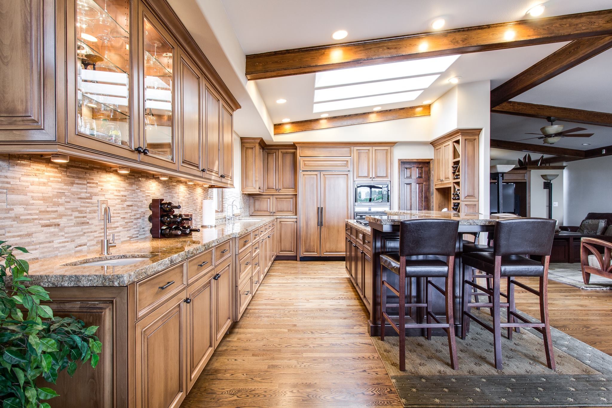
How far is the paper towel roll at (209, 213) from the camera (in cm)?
306.2
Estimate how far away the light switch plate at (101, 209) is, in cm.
161.7
